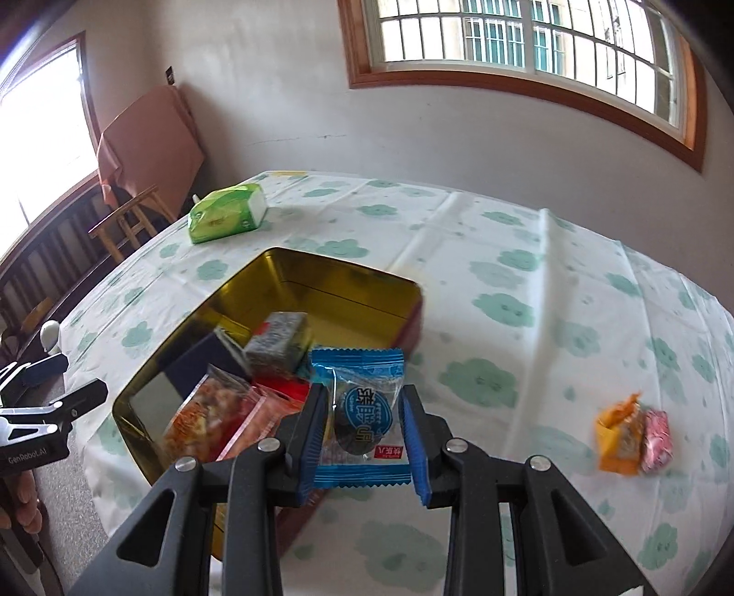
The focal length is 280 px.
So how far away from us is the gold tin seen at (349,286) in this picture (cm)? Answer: 26.8 centimetres.
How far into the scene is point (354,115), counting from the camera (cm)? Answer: That's 105.5 centimetres.
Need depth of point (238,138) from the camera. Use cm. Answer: Close to 149.9 centimetres.
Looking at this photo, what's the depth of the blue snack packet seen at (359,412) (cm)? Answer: Looks like 10.7 centimetres.
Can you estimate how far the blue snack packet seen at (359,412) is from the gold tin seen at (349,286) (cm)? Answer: approx 17.5 centimetres
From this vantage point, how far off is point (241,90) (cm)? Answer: Looks like 121.5 centimetres.
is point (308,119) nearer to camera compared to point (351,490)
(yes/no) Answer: no
